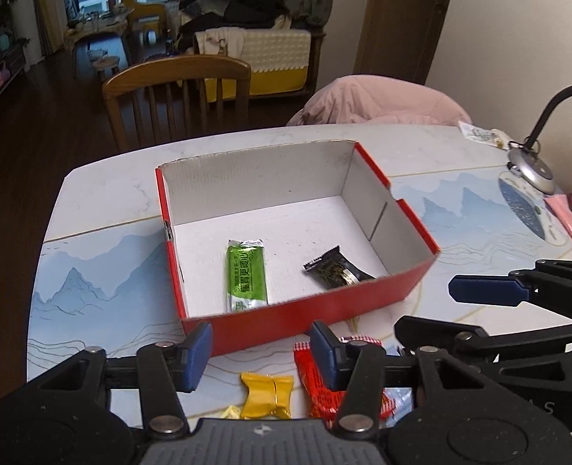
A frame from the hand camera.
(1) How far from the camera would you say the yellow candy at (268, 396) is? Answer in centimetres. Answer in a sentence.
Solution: The depth of the yellow candy at (268, 396) is 29.4cm.
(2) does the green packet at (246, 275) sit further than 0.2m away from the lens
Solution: yes
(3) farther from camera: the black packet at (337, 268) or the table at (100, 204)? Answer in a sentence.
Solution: Ranking the black packet at (337, 268) and the table at (100, 204) by depth, the farther comes out as the table.
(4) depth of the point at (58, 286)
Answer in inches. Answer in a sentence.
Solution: In camera coordinates, the point at (58, 286) has a depth of 14.0in.
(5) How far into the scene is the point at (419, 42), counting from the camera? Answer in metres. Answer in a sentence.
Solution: The depth of the point at (419, 42) is 2.169m.
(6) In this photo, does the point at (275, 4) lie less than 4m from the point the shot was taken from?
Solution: yes
